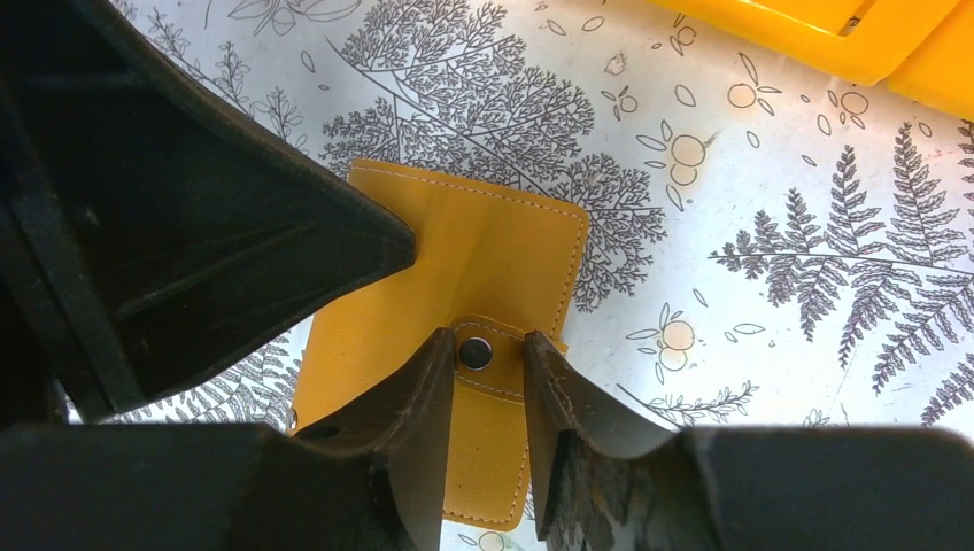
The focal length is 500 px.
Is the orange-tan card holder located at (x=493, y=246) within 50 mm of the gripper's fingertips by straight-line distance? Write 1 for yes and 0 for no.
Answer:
1
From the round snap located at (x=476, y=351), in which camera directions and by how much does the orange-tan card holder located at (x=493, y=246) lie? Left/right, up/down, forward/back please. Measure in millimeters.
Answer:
right 5 mm / up 32 mm / forward 4 mm
